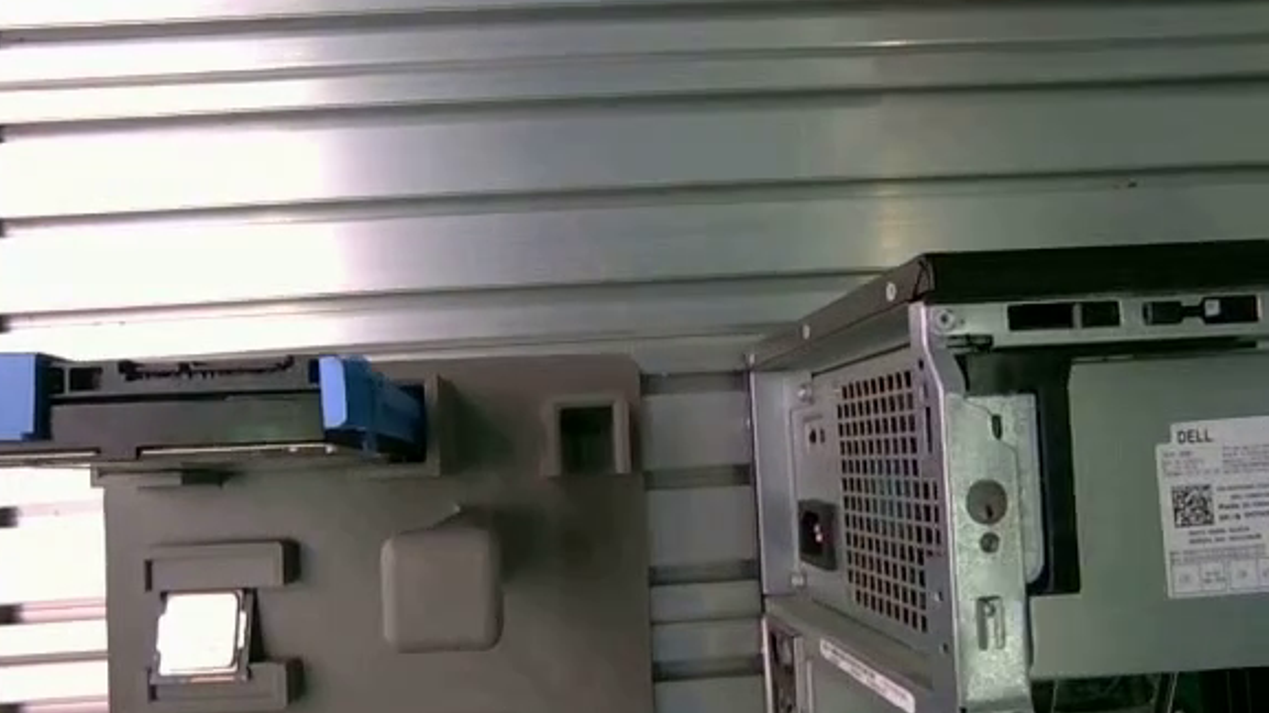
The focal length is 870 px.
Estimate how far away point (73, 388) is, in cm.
20.4
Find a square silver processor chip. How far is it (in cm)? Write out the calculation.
Location: (201, 634)
Endpoints: (157, 634), (249, 634)
Span in pixels = 249 - 157 = 92 px
Real span ≈ 3.6 cm
Distance = focal length * real span / span in pixels = 870 * 3.6 / 92 = 34.0 cm
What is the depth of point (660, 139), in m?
0.369
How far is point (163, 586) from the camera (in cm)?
33.9
